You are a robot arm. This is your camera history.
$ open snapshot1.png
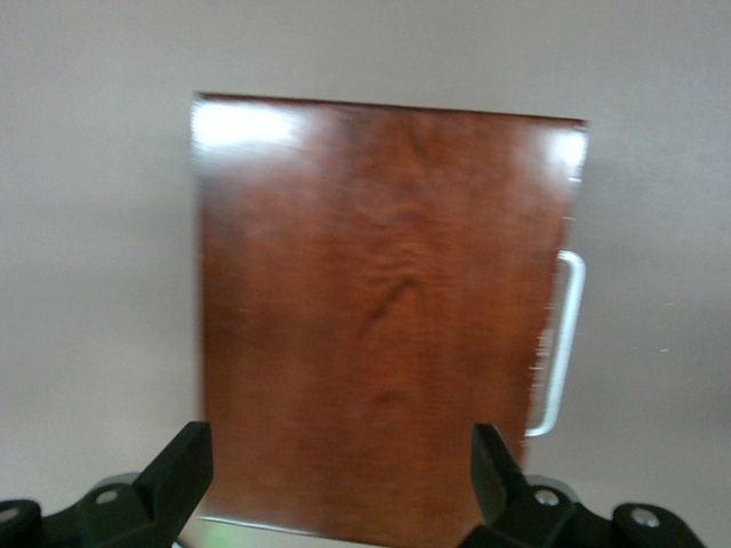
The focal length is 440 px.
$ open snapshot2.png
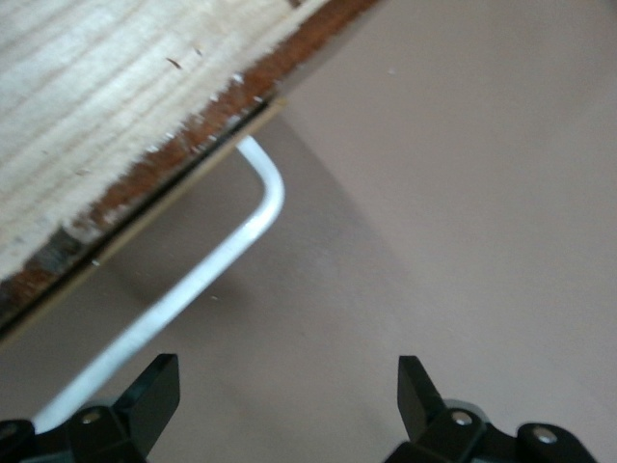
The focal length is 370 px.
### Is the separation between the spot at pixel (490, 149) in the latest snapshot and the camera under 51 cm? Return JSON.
{"answer": true}

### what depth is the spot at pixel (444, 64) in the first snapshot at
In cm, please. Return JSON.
{"answer_cm": 47.2}

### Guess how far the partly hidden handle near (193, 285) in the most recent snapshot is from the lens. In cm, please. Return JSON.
{"answer_cm": 25.5}

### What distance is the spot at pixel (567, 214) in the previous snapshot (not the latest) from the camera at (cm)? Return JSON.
{"answer_cm": 29.0}

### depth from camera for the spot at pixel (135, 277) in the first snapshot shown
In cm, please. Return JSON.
{"answer_cm": 56.7}

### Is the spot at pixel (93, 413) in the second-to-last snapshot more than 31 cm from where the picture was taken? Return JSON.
{"answer": true}

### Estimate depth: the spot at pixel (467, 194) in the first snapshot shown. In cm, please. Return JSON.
{"answer_cm": 29.4}

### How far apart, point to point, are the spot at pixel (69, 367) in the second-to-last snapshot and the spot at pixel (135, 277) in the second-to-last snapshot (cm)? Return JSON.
{"answer_cm": 17.3}

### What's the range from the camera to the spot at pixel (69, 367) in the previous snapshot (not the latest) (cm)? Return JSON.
{"answer_cm": 60.7}

